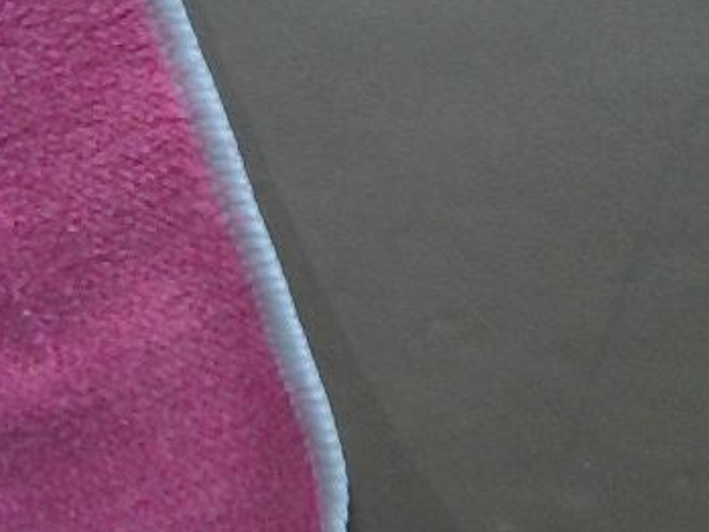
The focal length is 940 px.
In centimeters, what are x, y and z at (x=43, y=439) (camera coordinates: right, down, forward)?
(-5.7, 3.2, 17.1)

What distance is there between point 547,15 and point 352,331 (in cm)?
6.5

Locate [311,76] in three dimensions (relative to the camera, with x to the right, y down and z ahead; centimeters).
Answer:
(-0.8, -3.4, 16.6)

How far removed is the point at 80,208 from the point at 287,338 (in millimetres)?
45

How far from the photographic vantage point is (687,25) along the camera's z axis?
6.28 inches

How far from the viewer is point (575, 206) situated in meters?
0.162

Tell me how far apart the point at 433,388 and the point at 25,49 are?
98 millimetres

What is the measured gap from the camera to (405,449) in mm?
166

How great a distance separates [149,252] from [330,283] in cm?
3.3

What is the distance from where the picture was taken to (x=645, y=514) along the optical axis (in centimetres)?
16.2

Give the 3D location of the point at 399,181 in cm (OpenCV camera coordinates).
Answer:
(0.8, -1.5, 16.5)

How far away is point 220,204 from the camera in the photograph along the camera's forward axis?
167 millimetres

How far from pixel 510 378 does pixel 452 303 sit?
0.016 m

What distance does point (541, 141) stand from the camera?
0.163 metres

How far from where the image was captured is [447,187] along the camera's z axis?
0.164 meters

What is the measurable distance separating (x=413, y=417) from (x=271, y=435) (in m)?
0.025

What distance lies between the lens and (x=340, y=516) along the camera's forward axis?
0.166m

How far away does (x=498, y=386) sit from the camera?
16.4 centimetres
